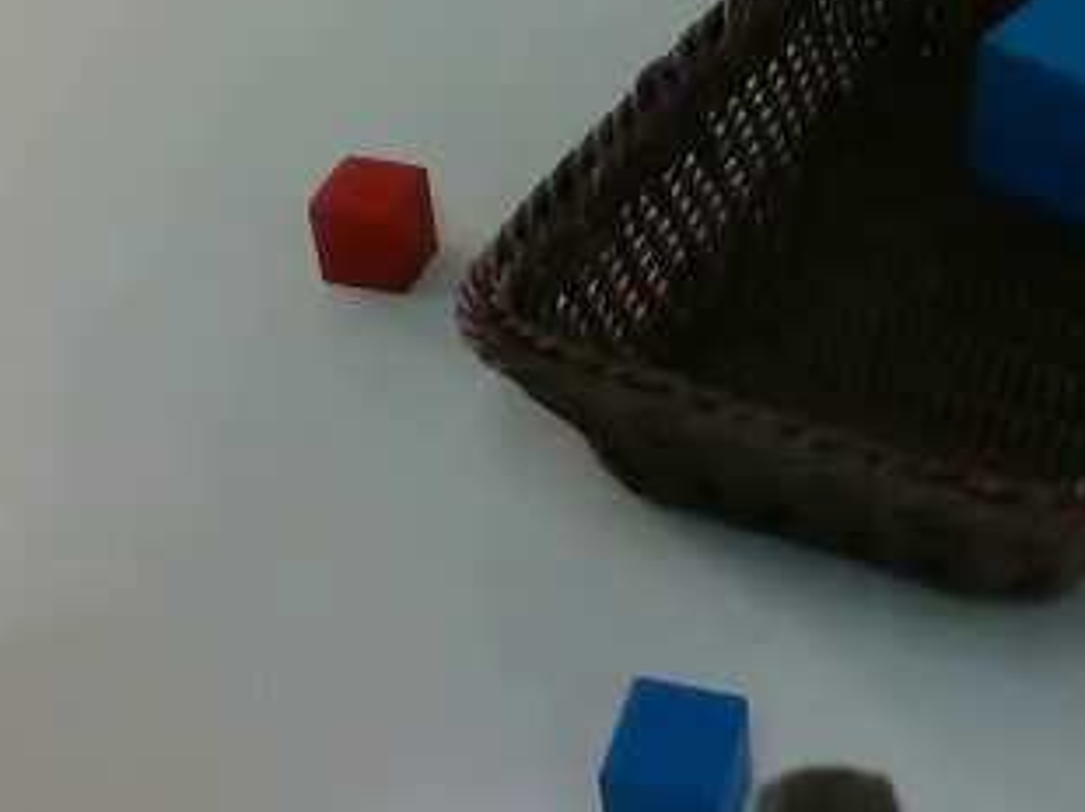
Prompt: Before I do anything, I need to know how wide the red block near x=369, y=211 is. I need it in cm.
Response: Maybe 3.7 cm.

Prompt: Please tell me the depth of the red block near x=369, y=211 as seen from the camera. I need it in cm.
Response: The camera is 64.0 cm from the red block near x=369, y=211.

